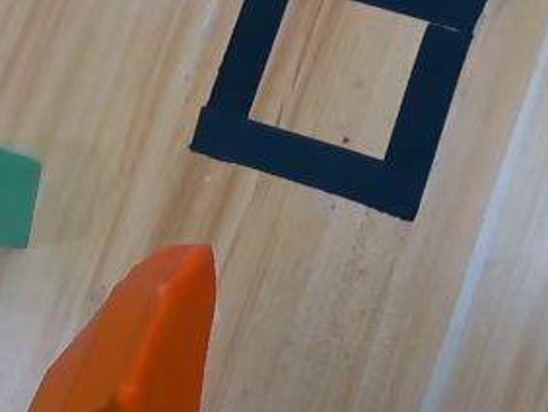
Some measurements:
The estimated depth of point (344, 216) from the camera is 31.5 centimeters.
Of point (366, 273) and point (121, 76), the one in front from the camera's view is point (366, 273).
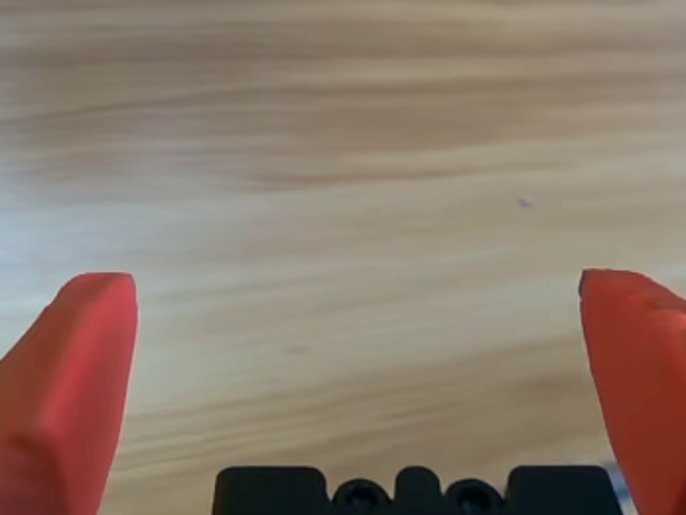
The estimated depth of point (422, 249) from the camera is 35.8 centimeters.
